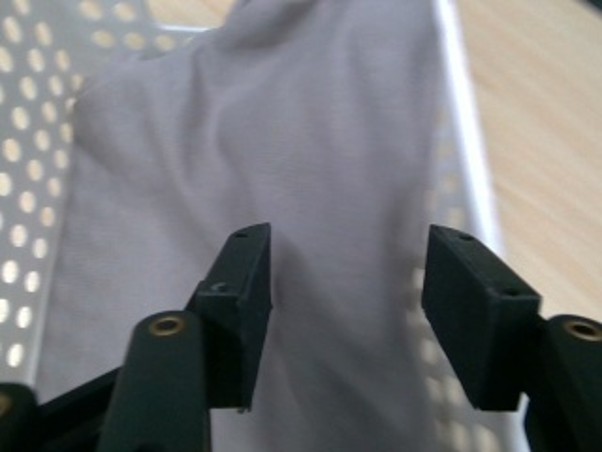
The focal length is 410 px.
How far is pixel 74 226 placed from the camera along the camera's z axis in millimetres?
195

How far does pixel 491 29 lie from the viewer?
0.26 m

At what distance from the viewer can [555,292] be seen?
203mm

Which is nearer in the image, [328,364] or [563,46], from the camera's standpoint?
[328,364]

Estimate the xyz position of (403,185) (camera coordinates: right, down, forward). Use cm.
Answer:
(5.0, -2.0, 19.9)

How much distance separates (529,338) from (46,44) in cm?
20.8

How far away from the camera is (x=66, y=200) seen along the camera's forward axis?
19.9 centimetres

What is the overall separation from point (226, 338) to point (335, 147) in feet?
0.48

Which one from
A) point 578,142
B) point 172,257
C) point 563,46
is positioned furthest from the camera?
point 563,46

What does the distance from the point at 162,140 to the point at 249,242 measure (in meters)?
0.14

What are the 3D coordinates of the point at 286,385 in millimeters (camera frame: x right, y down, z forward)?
(-6, 69, 178)

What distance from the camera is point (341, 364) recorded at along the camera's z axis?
0.18m

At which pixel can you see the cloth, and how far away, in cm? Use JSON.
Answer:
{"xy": [286, 161], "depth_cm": 20.4}

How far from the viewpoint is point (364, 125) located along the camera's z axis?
206 millimetres

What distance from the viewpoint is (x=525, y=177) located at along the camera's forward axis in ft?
0.74

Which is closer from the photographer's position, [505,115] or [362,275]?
[362,275]

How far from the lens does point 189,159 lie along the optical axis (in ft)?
0.67

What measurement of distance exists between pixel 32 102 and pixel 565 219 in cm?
26.4
